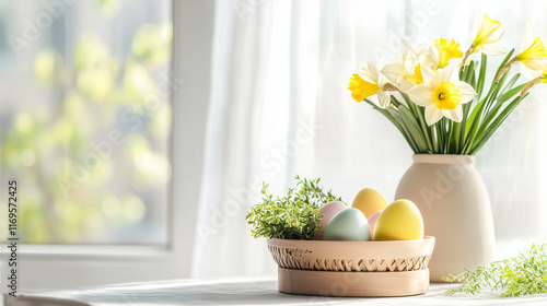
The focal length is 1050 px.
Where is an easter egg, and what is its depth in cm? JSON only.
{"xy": [348, 226], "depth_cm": 98.8}
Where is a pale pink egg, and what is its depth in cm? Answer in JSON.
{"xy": [328, 215], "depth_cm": 102.9}
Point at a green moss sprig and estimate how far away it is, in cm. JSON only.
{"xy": [290, 211], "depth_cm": 100.4}
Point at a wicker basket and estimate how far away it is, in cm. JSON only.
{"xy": [351, 260], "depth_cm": 97.9}
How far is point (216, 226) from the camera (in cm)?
144.3
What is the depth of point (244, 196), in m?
1.431
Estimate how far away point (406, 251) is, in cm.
98.6
